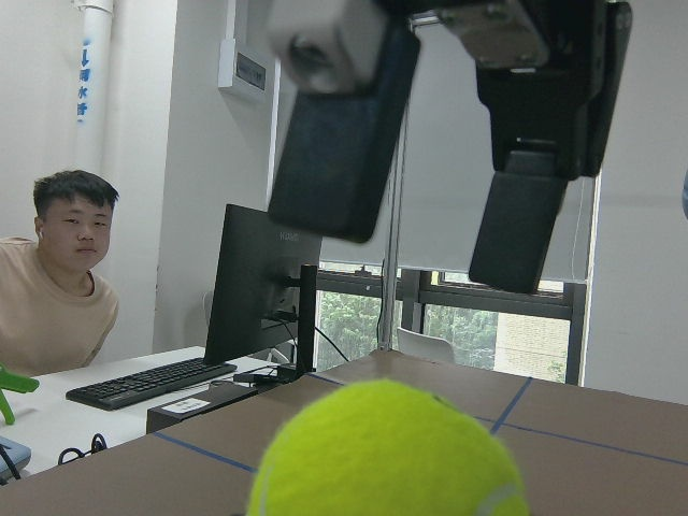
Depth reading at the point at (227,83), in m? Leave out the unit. 2.43
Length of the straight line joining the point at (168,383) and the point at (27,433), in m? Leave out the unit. 0.34
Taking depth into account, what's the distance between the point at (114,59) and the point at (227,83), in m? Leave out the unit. 0.51
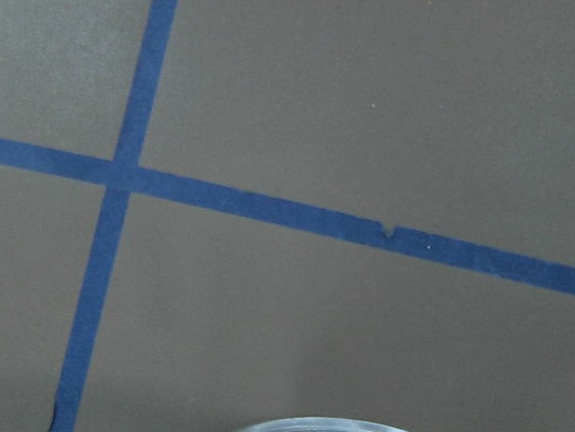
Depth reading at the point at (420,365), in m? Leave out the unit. 0.19
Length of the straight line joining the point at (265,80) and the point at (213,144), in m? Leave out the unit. 0.03
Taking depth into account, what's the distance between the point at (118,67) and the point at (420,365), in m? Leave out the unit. 0.16
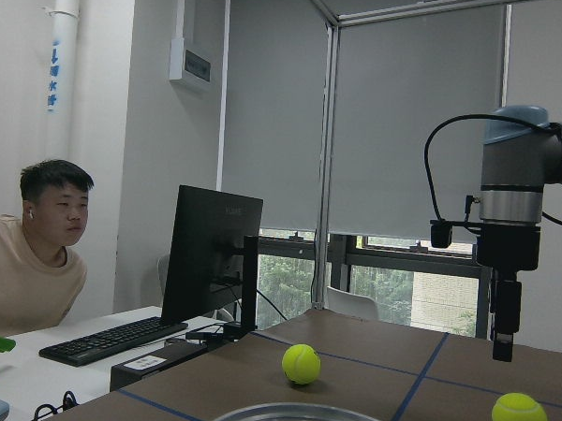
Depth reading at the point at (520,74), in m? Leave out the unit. 2.19
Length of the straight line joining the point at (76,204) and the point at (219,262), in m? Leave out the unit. 0.48
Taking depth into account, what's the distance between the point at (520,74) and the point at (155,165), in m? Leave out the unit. 1.95
